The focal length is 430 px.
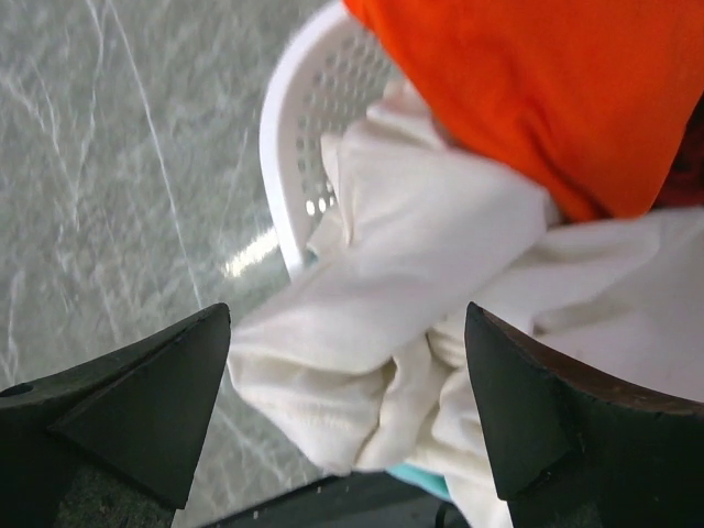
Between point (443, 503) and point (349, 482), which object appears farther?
point (349, 482)

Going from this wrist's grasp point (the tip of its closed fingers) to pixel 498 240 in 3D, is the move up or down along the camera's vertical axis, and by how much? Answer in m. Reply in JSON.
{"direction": "up", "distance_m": 0.027}

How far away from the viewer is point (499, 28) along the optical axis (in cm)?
15.9

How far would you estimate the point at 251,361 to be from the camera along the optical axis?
0.19 meters

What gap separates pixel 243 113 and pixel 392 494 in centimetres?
31.8

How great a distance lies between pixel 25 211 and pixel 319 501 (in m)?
0.38

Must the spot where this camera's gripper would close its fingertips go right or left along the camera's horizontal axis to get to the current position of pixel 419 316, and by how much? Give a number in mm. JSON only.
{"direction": "right", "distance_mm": 28}

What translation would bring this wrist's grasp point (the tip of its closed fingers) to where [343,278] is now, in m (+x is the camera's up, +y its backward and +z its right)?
(0.011, -0.038, -0.002)

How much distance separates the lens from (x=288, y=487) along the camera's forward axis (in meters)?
0.38

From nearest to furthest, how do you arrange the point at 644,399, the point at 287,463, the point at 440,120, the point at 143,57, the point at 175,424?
the point at 644,399
the point at 175,424
the point at 440,120
the point at 143,57
the point at 287,463

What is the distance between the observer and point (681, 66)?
0.485 feet

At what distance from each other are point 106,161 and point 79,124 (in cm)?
3.9

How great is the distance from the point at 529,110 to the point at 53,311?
463 millimetres

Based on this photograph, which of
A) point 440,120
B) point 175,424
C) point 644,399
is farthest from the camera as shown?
point 440,120

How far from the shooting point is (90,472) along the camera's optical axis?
0.245ft

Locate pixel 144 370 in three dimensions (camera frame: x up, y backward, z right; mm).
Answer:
(-23, -92, -46)

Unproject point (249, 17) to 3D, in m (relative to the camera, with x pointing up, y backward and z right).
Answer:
(0.171, -0.299, -0.078)

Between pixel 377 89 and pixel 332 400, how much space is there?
180 mm

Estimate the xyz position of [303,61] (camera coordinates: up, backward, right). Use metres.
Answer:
(0.097, -0.207, -0.028)

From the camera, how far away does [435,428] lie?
7.32 inches

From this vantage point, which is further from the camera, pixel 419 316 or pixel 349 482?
pixel 349 482

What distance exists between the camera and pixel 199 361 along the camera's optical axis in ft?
0.40

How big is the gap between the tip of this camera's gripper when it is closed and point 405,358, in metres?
0.04

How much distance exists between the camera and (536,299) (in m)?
0.17

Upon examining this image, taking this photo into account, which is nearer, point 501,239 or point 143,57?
point 501,239

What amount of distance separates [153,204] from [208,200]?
0.180 feet

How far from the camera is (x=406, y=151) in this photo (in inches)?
7.17
